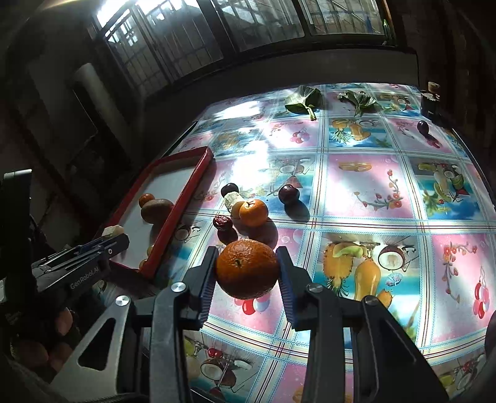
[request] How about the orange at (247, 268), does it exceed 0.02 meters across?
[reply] Yes.
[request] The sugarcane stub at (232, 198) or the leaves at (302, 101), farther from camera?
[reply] leaves
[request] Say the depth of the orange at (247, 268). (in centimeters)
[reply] 9.7
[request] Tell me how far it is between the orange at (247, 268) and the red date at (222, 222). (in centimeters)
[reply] 15.1
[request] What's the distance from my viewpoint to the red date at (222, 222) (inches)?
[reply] 9.6
